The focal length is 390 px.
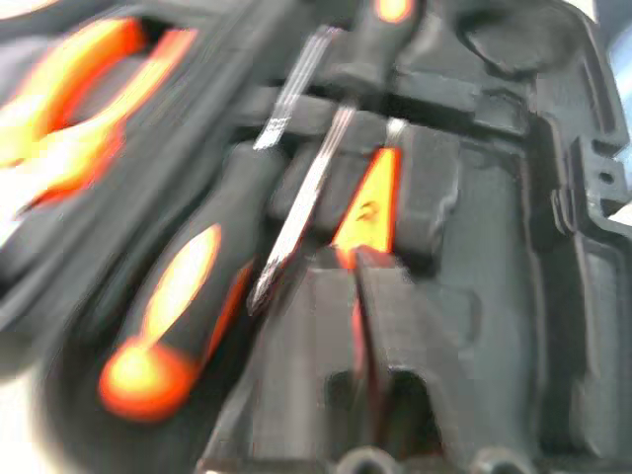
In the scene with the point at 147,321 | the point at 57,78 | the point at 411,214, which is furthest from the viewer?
the point at 57,78

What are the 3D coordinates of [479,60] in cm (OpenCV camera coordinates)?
(6.9, -7.5, 16.5)

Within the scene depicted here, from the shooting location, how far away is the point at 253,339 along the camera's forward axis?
0.10 m

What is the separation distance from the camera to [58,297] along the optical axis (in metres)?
0.10

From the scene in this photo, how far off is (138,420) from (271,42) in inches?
5.71

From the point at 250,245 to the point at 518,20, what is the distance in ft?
0.59

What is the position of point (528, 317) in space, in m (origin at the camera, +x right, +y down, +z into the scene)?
(0.066, 0.025, 0.121)

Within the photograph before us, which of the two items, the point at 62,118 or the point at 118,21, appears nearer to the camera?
the point at 62,118

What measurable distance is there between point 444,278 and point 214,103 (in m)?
0.10

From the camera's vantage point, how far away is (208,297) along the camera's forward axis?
102mm

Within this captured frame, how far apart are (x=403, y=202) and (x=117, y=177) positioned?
3.42 inches

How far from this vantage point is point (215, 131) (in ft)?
0.44

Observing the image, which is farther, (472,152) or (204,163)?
(472,152)

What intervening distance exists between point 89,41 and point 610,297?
20.1 cm

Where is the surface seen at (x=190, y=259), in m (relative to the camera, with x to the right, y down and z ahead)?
(-0.033, 0.006, 0.104)

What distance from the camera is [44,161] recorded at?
119 mm

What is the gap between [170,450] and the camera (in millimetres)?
92

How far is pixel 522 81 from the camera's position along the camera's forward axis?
17.0 cm

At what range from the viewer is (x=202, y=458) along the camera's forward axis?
0.09m

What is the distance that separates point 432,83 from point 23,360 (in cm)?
16.2

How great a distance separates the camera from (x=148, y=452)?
0.301ft

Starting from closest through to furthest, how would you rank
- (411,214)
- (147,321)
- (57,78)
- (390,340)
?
(390,340)
(147,321)
(411,214)
(57,78)

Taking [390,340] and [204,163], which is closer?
[390,340]
